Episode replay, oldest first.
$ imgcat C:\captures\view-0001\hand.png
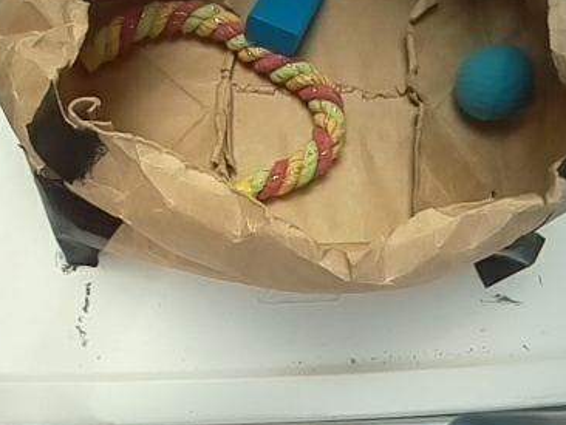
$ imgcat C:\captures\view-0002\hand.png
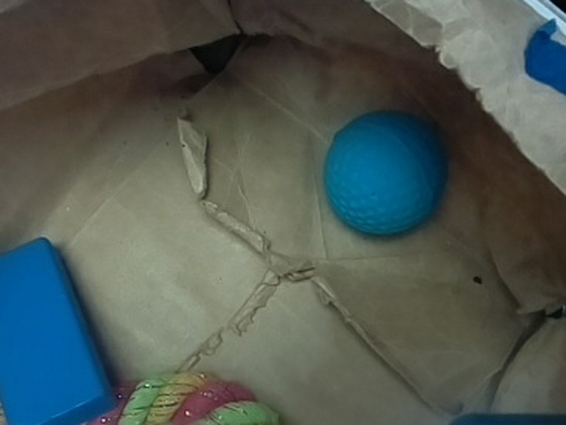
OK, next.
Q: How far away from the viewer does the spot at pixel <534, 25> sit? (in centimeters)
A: I'd estimate 9.8 cm.
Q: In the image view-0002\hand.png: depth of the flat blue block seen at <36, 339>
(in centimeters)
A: Roughly 14.3 cm.
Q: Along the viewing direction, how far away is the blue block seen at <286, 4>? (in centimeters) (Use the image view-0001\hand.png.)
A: Around 29.2 cm.
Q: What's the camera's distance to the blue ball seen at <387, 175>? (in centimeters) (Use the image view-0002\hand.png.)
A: About 16.5 cm from the camera.
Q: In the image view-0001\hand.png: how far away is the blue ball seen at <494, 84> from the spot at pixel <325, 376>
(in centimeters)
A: Straight line: 17.8 cm.
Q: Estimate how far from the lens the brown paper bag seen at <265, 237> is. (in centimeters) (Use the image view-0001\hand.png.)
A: Depth: 16.4 cm.
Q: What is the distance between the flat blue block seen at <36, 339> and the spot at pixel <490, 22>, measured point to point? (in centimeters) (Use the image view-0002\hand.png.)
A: Roughly 13.9 cm.
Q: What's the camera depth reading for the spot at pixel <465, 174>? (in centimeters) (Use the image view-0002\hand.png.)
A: 18.9 cm from the camera.
